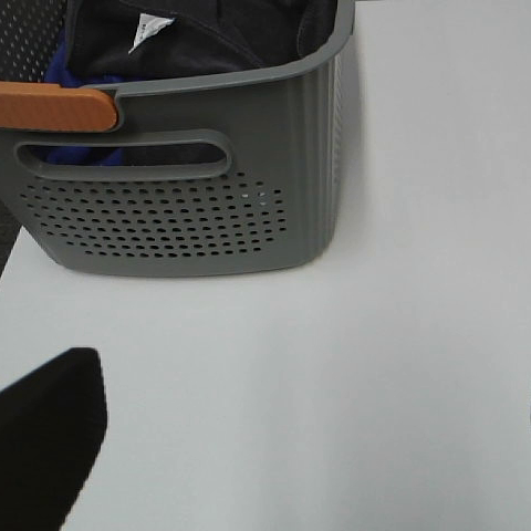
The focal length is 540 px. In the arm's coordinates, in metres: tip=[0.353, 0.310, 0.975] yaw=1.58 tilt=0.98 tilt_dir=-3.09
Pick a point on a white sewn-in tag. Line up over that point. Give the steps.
White sewn-in tag: pixel (148, 27)
Spot straight below the gripper: below the picture
Offset right in the picture ≈ -0.132 m
Offset up in the picture ≈ 0.321 m
Picture right, in the arm's axes = (cos(yaw), sin(yaw)) = (cos(1.58), sin(1.58)) = (-0.009, 1.000)
Picture up, in the arm's axes = (-sin(yaw), cos(yaw)) = (-1.000, -0.009)
Move = offset right · picture right + offset up · picture up = -0.132 · (-0.009, 1.000) + 0.321 · (-1.000, -0.009) = (-0.320, -0.135) m
New position = tip + move = (0.353, 0.310) + (-0.320, -0.135) = (0.033, 0.175) m
Length of the move = √((-0.320)² + (-0.135)²) = 0.347 m
Lined up before moving (within 0.02 m)? 0.347 ≥ 0.02, so no
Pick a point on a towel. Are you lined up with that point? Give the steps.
Towel: pixel (225, 38)
Spot straight below the gripper: below the picture
Offset right in the picture ≈ -0.081 m
Offset up in the picture ≈ 0.338 m
Picture right, in the arm's axes = (cos(yaw), sin(yaw)) = (cos(1.58), sin(1.58)) = (-0.009, 1.000)
Picture up, in the arm's axes = (-sin(yaw), cos(yaw)) = (-1.000, -0.009)
Move = offset right · picture right + offset up · picture up = -0.081 · (-0.009, 1.000) + 0.338 · (-1.000, -0.009) = (-0.337, -0.084) m
New position = tip + move = (0.353, 0.310) + (-0.337, -0.084) = (0.016, 0.226) m
Length of the move = √((-0.337)² + (-0.084)²) = 0.347 m
Lined up (within 0.02 m)? 0.347 ≥ 0.02, so no
